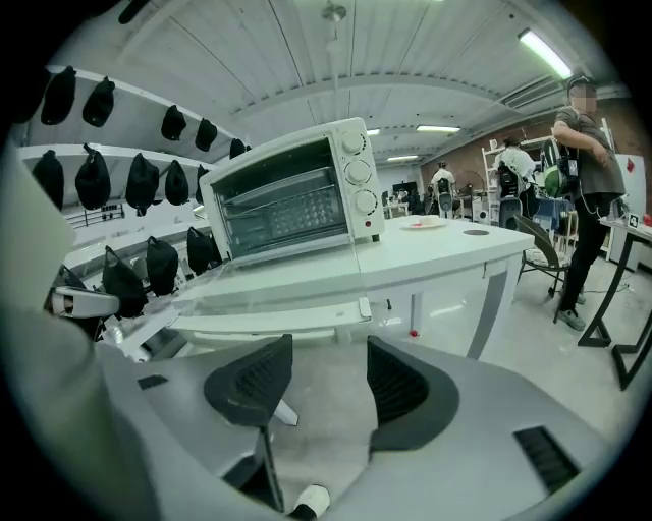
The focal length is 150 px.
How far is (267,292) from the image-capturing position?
213mm

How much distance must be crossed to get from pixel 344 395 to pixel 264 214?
3.040ft

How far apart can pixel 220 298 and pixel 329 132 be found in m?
0.372

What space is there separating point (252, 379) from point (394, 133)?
200.88 inches

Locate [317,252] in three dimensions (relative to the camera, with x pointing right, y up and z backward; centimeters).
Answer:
(-2.5, 2.0, -34.8)

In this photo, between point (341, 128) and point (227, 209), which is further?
point (227, 209)

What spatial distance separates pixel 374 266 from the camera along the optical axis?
8.30 inches

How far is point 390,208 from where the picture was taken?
14.051ft

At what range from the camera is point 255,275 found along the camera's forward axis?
0.285 metres

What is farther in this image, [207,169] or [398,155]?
[398,155]

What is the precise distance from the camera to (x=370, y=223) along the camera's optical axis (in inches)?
12.11

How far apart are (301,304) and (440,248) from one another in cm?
23.6

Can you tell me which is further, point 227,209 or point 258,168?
point 227,209

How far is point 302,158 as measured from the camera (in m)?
0.320

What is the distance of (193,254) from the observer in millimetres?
682

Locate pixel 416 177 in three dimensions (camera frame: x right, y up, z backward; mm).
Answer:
(3026, 2900, -4487)

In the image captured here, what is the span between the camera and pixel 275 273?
269 mm

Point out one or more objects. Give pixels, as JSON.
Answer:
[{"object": "door handle", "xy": [274, 324]}, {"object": "oven", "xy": [294, 197]}]
